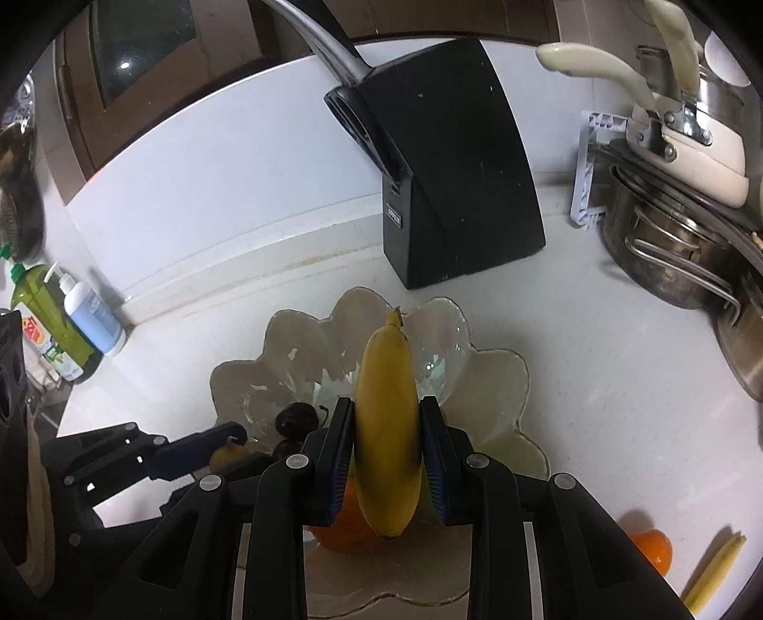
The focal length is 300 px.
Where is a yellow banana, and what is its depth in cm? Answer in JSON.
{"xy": [387, 442], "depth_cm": 10.0}
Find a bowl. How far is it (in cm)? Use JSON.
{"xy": [308, 360], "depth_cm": 20.8}
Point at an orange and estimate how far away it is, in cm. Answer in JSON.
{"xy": [351, 534], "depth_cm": 11.8}
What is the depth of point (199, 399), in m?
0.244
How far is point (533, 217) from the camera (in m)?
0.260
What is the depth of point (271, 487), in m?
0.066
